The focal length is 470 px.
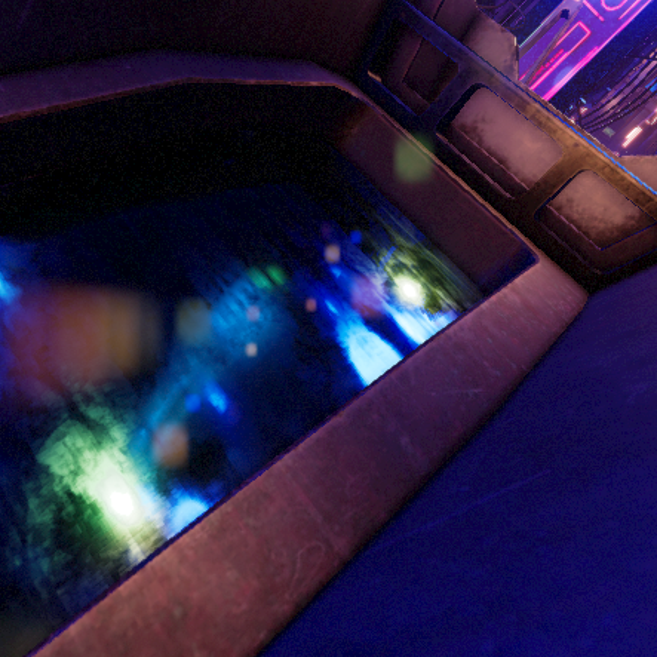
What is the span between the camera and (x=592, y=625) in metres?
0.46

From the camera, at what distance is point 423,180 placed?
1983 millimetres

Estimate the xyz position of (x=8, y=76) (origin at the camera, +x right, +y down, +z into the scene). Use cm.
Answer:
(-83, -65, 112)

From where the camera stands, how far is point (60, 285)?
3.59ft

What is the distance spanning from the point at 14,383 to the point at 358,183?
1470 millimetres

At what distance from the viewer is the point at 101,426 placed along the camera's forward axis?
0.97 meters

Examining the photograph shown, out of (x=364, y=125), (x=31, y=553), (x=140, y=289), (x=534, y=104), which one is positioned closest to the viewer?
(x=31, y=553)

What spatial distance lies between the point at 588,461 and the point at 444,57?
2518mm

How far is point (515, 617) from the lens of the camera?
52cm

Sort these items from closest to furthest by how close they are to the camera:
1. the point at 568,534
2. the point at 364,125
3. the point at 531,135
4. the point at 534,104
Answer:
1. the point at 568,534
2. the point at 534,104
3. the point at 364,125
4. the point at 531,135

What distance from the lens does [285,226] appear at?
1.46 meters

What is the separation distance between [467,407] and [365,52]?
5.90ft

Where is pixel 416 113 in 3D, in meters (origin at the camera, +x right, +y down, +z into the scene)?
(0.42, -1.07, 2.34)

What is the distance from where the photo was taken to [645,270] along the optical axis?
175 centimetres

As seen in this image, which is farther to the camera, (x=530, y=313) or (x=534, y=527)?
(x=530, y=313)

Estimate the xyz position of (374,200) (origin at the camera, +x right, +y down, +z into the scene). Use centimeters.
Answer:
(18, -52, 193)

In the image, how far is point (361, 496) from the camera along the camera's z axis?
882mm

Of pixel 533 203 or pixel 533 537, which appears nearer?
pixel 533 537

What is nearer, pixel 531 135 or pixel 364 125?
pixel 364 125

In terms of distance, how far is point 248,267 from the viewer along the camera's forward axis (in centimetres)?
131

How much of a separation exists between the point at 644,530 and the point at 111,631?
2.29 ft

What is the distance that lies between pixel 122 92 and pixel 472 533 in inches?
51.9

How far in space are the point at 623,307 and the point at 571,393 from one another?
1.81 feet
